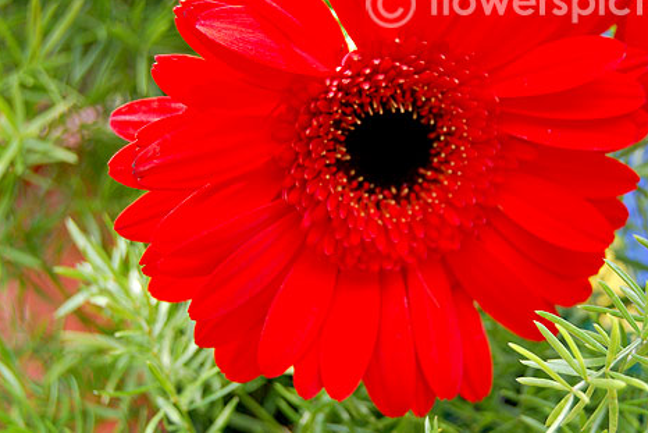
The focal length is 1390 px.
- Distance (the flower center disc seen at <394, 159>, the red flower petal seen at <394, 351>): 4.2 centimeters.
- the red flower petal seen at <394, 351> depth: 22.9 centimeters.
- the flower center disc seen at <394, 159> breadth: 4.1 centimeters.
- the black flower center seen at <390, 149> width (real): 1.5 centimeters.
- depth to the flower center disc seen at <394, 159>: 25.6 centimeters.
